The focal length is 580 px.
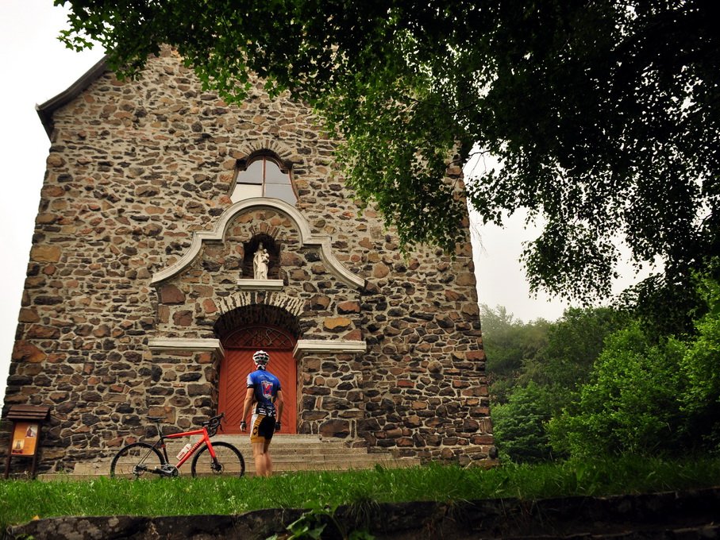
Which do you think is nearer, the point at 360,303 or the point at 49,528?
the point at 49,528

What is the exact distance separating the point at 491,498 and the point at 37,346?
393 inches

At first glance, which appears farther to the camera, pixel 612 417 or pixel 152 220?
pixel 612 417

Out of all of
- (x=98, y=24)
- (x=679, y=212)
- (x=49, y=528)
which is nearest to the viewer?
(x=49, y=528)

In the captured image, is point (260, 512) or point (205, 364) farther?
point (205, 364)

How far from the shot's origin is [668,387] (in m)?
23.7

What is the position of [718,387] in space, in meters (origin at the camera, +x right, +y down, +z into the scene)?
(11.71, 3.83, 19.23)

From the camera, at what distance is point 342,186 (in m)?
13.8

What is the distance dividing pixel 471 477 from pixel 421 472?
0.70 metres

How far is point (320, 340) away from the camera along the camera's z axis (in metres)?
11.1

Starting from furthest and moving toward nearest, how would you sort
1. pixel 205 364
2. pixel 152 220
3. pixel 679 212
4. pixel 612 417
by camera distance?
pixel 612 417 > pixel 152 220 > pixel 205 364 > pixel 679 212

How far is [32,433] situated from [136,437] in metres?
1.80

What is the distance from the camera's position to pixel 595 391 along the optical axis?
27.8 m

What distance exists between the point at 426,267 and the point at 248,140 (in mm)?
5128

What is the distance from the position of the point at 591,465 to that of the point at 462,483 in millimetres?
1366

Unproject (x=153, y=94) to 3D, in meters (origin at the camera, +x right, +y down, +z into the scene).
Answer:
(-4.84, -4.12, 13.65)

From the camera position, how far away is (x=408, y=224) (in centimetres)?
940

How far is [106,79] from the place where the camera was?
13541 millimetres

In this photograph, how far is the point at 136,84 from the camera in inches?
538

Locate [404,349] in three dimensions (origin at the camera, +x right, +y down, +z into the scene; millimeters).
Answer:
(952, 1712, 12556)

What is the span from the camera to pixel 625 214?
28.6 feet

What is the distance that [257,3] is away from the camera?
6.63 metres

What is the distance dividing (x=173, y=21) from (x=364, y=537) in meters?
5.88
